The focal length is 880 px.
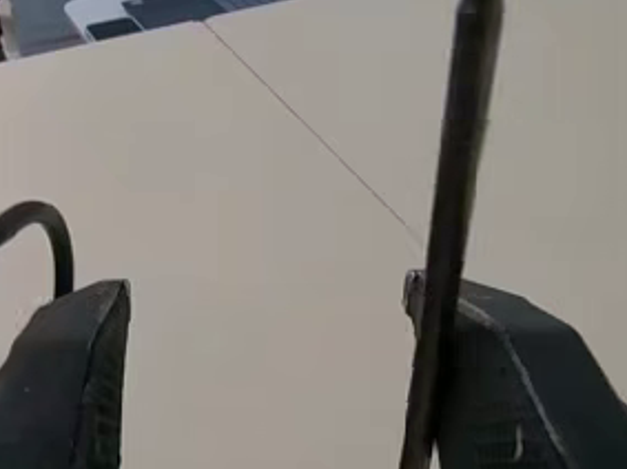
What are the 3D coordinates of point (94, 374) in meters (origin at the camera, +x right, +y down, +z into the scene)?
(-0.019, 0.012, 0.076)

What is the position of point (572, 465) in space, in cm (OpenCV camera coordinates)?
(1.9, 1.7, 6.8)

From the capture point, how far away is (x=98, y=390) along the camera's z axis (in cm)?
7.7

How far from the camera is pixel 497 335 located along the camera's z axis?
0.081 meters

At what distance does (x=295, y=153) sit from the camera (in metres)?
0.620

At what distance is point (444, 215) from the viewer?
0.086 m

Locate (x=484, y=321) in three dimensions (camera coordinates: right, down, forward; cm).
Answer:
(1.5, 0.8, 8.4)

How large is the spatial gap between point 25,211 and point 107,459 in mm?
146

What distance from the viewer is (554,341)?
0.081m

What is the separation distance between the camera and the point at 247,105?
0.686m

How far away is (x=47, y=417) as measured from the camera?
0.069m

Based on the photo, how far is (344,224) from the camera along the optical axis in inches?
21.50

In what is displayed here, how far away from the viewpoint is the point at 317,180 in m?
0.590
